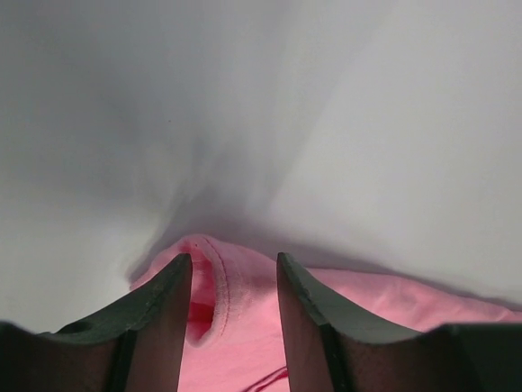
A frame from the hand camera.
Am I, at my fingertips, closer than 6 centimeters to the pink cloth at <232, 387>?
no

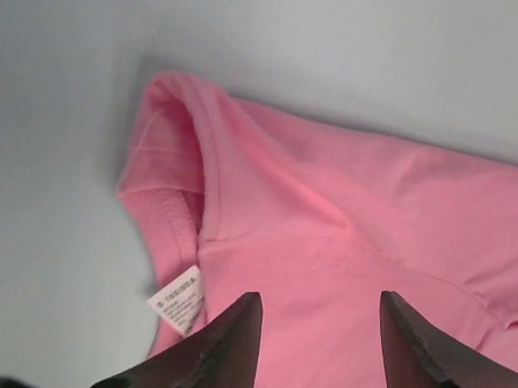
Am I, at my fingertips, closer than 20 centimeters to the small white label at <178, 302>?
yes

